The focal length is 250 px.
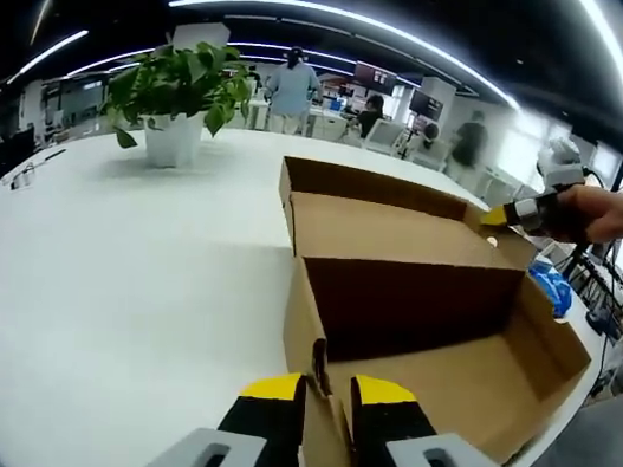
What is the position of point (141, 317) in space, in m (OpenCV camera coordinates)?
(-0.160, 0.072, 0.182)

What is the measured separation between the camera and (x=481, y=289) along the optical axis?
195mm

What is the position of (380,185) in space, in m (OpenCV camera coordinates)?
(0.082, -0.060, 0.291)

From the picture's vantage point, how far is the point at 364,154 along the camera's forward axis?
0.986 meters

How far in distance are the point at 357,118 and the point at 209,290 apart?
2.772 m

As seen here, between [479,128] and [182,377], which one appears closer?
[182,377]

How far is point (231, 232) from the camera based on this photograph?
12.80 inches

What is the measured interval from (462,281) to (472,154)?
11.043 feet

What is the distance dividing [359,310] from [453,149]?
3353 millimetres

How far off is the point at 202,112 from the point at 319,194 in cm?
38.3

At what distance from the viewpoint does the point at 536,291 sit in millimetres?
185

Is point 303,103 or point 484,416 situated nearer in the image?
point 484,416

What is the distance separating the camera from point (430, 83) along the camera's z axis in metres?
4.329

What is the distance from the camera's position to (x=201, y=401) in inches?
5.42

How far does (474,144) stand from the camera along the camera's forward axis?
2604 mm

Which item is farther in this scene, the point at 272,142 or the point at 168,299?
the point at 272,142

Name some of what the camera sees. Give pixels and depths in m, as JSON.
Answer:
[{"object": "brown cardboard shoe box", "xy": [437, 306], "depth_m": 0.193}]

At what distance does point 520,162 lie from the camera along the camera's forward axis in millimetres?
3108
